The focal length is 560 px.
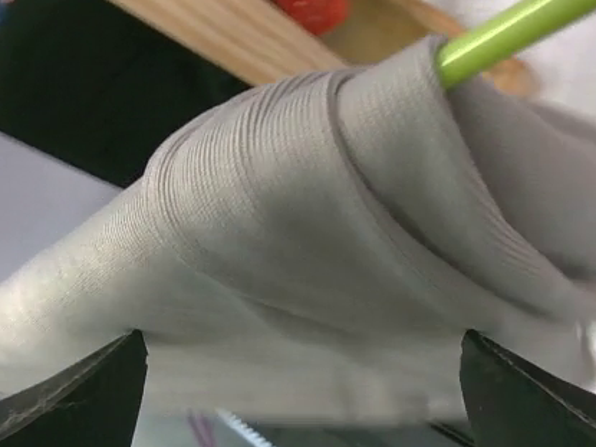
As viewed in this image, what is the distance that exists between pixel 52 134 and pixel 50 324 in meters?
0.359

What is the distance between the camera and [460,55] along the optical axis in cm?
11.1

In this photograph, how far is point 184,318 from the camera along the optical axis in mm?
148

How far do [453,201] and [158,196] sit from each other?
64 millimetres

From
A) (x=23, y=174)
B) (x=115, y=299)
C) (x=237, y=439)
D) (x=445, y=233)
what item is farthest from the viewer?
(x=23, y=174)

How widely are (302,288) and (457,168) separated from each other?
46 mm

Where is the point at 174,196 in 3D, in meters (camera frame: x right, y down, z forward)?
(-0.027, -0.006, 0.124)

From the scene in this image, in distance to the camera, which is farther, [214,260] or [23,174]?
[23,174]

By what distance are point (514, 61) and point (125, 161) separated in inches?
14.08

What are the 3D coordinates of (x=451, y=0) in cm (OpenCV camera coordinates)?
(16.8, -24.2, 62.8)

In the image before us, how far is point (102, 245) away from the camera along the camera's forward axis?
141 millimetres

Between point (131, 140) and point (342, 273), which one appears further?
point (131, 140)

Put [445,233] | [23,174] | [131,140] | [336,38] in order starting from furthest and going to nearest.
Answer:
1. [23,174]
2. [336,38]
3. [131,140]
4. [445,233]

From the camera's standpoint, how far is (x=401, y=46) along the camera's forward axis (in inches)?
25.48

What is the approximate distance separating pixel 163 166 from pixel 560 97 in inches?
19.43

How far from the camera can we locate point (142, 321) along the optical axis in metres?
0.150

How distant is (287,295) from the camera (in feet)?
0.445

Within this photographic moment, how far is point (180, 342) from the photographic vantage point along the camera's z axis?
0.523 ft

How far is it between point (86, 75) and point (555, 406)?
1.504ft

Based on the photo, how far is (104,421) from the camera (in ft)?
0.386

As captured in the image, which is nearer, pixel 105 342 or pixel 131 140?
pixel 105 342

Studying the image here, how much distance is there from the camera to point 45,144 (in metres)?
0.476

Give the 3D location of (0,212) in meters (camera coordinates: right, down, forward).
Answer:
(-0.424, -0.016, 0.808)
